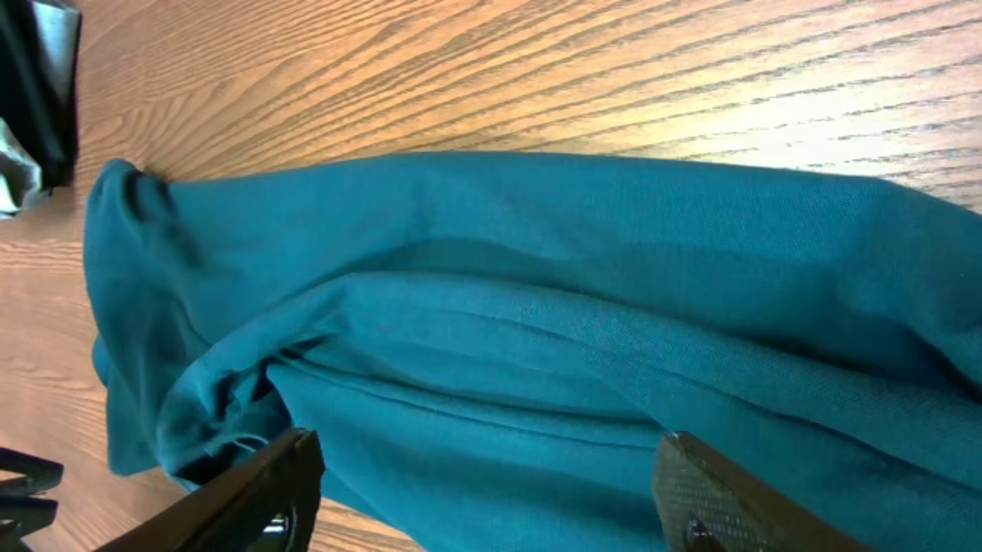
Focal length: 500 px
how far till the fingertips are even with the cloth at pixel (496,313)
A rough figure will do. 12 cm
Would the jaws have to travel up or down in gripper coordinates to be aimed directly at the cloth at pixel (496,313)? down
